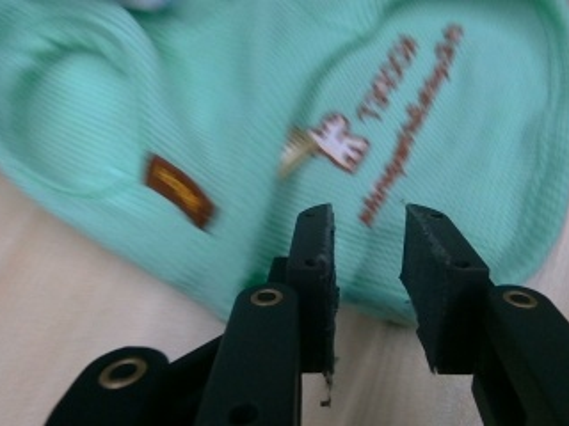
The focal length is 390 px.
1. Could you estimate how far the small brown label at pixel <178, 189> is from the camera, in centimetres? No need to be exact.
13 cm
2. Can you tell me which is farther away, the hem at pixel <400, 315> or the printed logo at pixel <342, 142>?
the printed logo
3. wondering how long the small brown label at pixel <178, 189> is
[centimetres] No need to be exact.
3 cm
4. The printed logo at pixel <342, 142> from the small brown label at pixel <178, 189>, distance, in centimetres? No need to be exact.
6 cm
